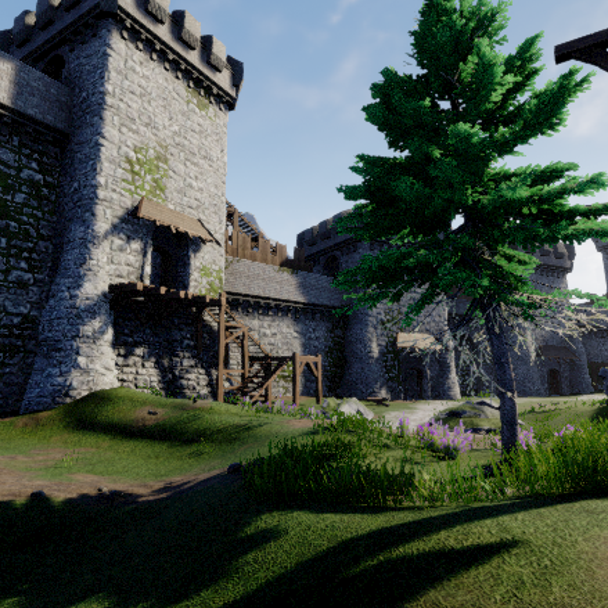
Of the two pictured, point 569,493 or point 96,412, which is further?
point 96,412

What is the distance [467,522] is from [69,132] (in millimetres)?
24483

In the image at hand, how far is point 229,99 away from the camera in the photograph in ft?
95.0

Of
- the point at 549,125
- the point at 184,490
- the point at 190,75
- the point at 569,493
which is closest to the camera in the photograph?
the point at 569,493

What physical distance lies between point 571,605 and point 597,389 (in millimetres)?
61311

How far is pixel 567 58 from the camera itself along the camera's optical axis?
740 centimetres

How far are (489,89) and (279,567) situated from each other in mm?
8620

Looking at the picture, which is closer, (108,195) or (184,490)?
(184,490)

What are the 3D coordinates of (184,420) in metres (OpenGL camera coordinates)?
(-4.14, -3.94, -15.05)

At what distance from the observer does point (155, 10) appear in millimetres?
22851

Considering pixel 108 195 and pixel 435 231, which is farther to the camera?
pixel 108 195

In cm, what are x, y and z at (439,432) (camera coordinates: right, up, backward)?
(368, -354, -1297)

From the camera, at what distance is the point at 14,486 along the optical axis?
848 cm

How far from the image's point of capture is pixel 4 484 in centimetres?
866

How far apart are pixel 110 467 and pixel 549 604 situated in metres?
11.2

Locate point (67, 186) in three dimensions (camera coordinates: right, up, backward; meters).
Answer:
(-11.99, 5.95, -20.96)

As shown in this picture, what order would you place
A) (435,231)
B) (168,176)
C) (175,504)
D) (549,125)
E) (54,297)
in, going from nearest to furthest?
(175,504), (549,125), (435,231), (54,297), (168,176)

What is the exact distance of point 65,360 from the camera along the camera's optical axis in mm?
18142

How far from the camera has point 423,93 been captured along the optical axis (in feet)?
30.6

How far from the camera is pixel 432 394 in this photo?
41.9 meters

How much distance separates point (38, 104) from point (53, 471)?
1803cm

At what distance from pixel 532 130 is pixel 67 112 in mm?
21876

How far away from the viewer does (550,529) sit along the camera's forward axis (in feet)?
12.9
